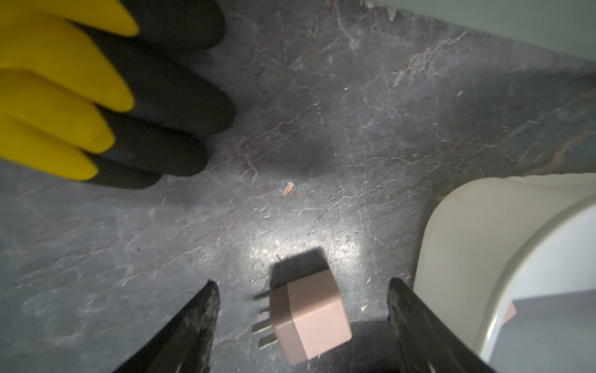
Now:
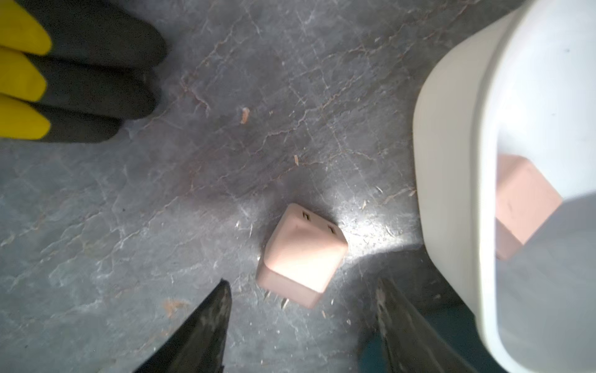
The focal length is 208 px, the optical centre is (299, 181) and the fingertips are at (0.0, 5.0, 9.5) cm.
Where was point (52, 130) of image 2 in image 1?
[97, 175]
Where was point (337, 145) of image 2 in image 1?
[360, 229]
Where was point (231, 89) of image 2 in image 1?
[283, 163]
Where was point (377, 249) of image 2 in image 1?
[369, 317]
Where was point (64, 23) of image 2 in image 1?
[152, 91]
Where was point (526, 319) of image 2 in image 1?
out of view
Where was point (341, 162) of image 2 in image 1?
[360, 243]
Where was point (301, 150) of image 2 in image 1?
[330, 227]
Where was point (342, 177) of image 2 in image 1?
[357, 255]
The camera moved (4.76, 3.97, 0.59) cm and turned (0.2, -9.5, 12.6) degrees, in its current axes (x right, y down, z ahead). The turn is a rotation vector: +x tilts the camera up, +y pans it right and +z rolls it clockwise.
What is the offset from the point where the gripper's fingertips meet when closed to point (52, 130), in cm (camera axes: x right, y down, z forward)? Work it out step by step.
Same point in image 1: (97, 175)
Lens distortion: small
With the camera's turn undone = (97, 175) rotated by (-0.2, 9.5, -12.6) degrees = (158, 212)
Parallax in x = 158 - 52 = 106 px
Pixels from centre = 158 - 299 = -141 px
Depth = (focal length × move right - pixels from centre × move ahead) / parallax = (208 × 4.76 - (-141) × 0.59) / 106 = (990.08 - (-83.19)) / 106 = 1073.27 / 106 = 10.1 cm
Right of the camera ≈ -12.0 cm
Down from the camera ≈ -2.3 cm
Offset = (right, down, depth) - fingertips = (-12.0, -2.3, 10.1) - (0.0, 5.0, 9.5) = (-12.0, -7.3, 0.6) cm
Between the fingers? no
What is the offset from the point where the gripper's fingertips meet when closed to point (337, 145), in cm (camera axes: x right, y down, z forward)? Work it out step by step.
Same point in image 1: (360, 229)
Lens distortion: small
With the camera's turn undone = (360, 229) rotated by (-0.2, 9.5, -12.6) degrees = (410, 214)
Parallax in x = 410 - 337 = 73 px
Pixels from centre = 410 - 299 = 111 px
Depth = (focal length × move right - pixels from centre × move ahead) / parallax = (208 × 4.76 - 111 × 0.59) / 73 = (990.08 - 65.49) / 73 = 924.59 / 73 = 12.7 cm
Right of the camera = (x - centre x) × depth / focal length = (337 - 299) × 12.7 / 208 = 2.3 cm
Down from the camera = (y - centre y) × depth / focal length = (145 - 181) × 12.7 / 208 = -2.2 cm
Offset = (right, down, depth) - fingertips = (2.3, -2.2, 12.7) - (0.0, 5.0, 9.5) = (2.3, -7.2, 3.2) cm
Between the fingers? no
